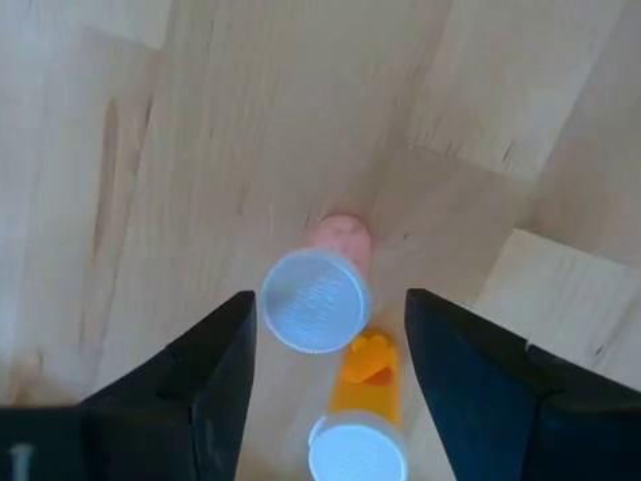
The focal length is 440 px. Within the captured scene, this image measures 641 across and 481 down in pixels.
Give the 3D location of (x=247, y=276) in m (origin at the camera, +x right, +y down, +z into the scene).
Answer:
(-0.028, 0.014, 0.161)

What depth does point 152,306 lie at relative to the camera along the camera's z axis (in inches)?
6.76

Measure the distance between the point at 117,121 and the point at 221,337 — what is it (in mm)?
117

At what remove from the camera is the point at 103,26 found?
5.99 inches

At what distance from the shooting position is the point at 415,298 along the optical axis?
0.108 meters

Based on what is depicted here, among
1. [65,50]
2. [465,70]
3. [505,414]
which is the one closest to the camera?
[505,414]

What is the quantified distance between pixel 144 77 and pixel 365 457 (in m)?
0.143

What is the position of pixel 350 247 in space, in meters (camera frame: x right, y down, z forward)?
(0.009, 0.002, 0.140)

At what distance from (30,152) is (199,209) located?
0.079m

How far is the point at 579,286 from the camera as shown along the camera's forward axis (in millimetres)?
141

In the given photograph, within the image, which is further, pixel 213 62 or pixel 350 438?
pixel 213 62

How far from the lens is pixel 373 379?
143 millimetres

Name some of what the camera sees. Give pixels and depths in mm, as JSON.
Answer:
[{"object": "white cap", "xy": [357, 445], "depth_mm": 112}]

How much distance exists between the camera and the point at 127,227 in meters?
0.166

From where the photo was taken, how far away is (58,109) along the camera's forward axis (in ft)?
0.533

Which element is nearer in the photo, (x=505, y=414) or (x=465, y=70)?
(x=505, y=414)

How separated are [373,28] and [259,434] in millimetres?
158

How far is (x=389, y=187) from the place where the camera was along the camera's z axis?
145 millimetres
